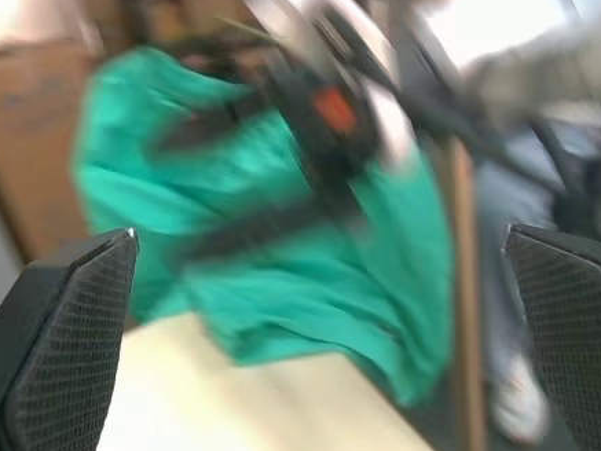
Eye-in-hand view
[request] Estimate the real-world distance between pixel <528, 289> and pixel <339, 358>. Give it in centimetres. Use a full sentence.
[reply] The direct distance between pixel <528, 289> and pixel <339, 358> works out to 30cm.
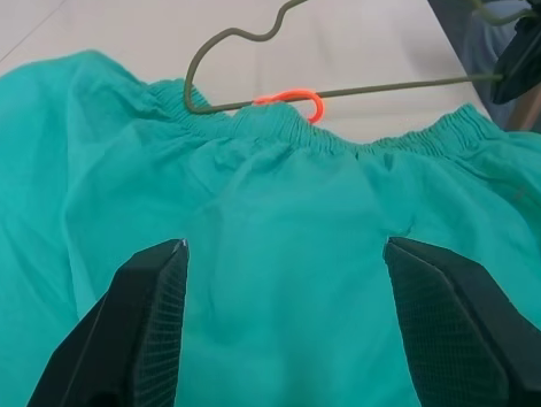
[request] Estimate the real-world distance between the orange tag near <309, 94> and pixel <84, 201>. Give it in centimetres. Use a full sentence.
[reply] The direct distance between the orange tag near <309, 94> and pixel <84, 201> works out to 17cm.
